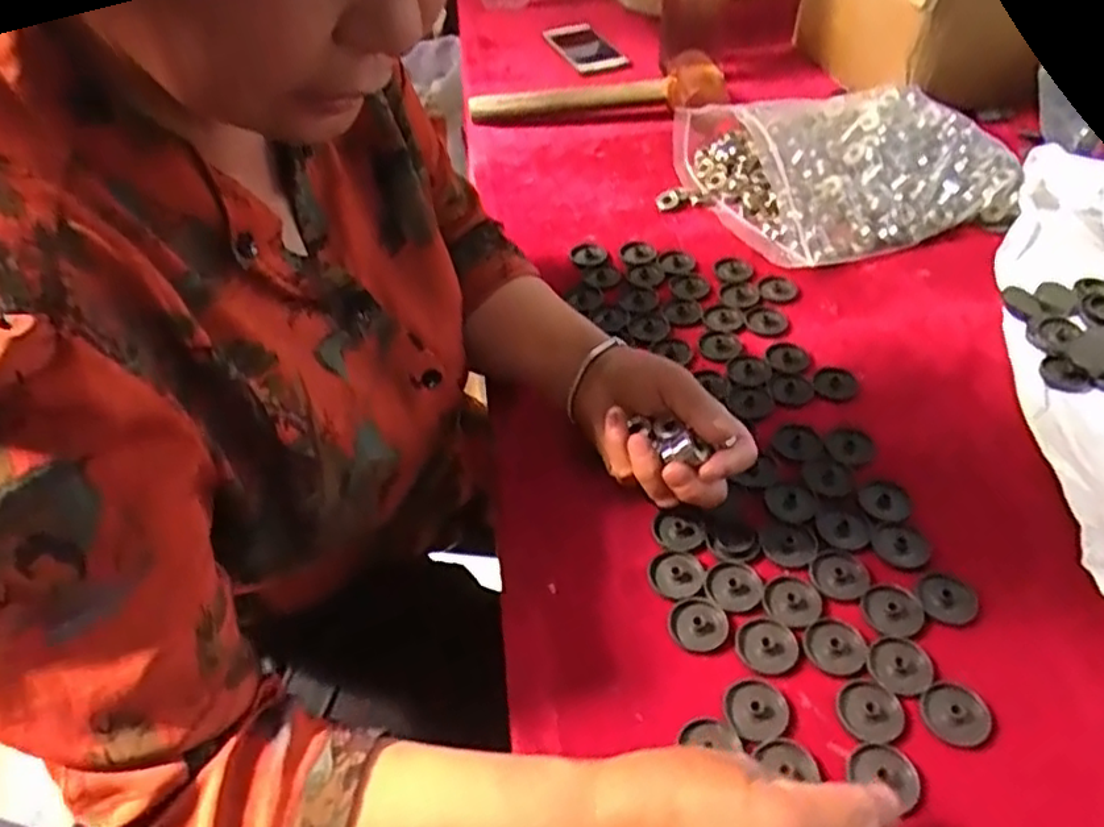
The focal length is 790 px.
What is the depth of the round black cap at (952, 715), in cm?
40.6
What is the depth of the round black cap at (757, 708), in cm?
40.8
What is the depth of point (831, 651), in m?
0.429
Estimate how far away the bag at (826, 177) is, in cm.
74.8
